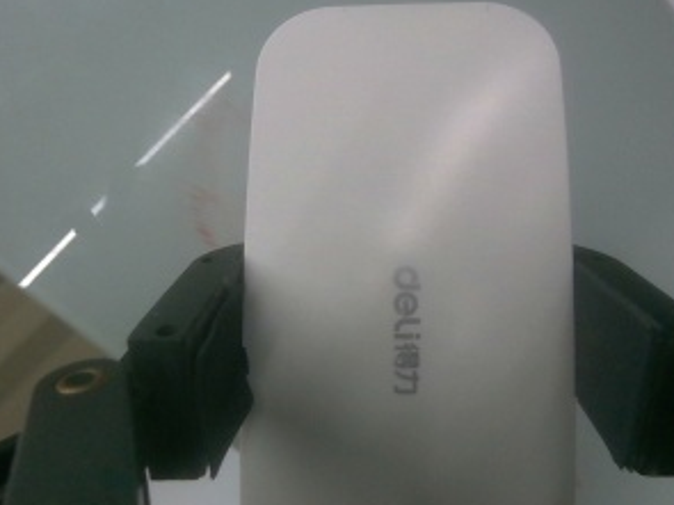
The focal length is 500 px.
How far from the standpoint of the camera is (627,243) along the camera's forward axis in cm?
16.6

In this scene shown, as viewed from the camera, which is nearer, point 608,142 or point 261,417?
point 261,417

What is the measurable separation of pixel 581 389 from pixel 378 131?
58 millimetres

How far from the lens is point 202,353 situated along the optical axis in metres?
0.07

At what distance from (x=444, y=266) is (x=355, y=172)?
23mm

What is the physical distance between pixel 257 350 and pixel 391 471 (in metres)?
0.03

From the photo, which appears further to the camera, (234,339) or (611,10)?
(611,10)

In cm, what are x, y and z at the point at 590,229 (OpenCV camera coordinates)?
(8.4, -0.8, 16.0)

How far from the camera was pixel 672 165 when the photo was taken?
0.18m

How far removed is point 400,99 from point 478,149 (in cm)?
1.7

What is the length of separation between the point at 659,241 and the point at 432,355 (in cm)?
13.5

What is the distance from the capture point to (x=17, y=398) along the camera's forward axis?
1.25 metres

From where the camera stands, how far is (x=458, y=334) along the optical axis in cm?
8.2

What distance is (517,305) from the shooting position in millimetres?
83

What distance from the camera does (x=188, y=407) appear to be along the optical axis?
0.07 m

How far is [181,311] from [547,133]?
0.07m

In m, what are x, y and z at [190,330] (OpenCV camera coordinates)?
(-0.021, 0.011, 0.072)

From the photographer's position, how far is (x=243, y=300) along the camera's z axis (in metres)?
0.09

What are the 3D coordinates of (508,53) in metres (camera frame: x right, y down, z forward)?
(0.031, -0.036, 0.088)

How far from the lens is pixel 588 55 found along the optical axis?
16.8 centimetres

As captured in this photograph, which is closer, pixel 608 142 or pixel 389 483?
pixel 389 483
